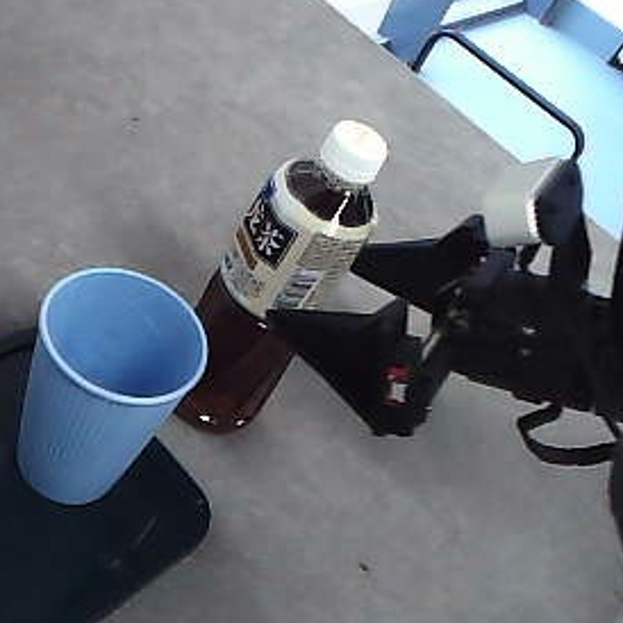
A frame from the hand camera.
If rows were numbered upward starting from the bottom edge, which of the blue cup at (119, 351) or the bottle at (301, 235) would be in a higher-numbered row? -> the bottle
Packing a shelf left to right in the order shown in the photo, does the bottle at (301, 235) go in after or before the blue cup at (119, 351)? -> after
Seen from the reverse side of a transparent slide of this photo, which side of the cap at (353, 151) is the blue cup at (119, 351) on: left or right? -> right
